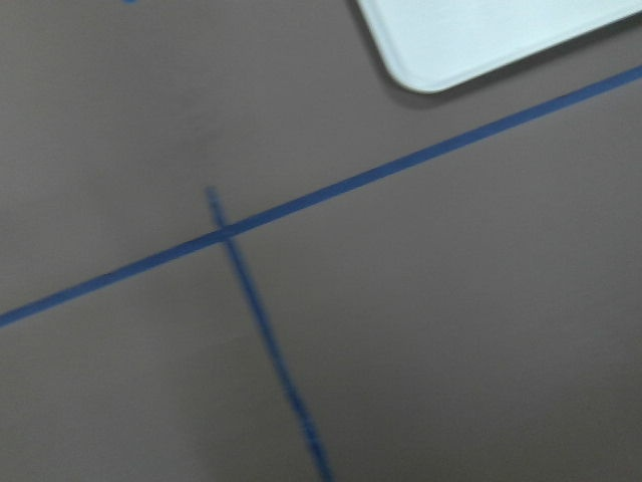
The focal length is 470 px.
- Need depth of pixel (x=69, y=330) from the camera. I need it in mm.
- The image puts pixel (x=69, y=330) at a depth of 398 millimeters.
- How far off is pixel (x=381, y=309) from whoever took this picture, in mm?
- The camera sees pixel (x=381, y=309) at a depth of 386 millimeters.
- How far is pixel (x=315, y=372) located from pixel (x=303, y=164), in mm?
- Pixel (x=315, y=372) and pixel (x=303, y=164) sit about 173 millimeters from each other.
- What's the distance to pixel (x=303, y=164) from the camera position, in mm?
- The z-distance from the camera to pixel (x=303, y=164) is 387 millimeters.
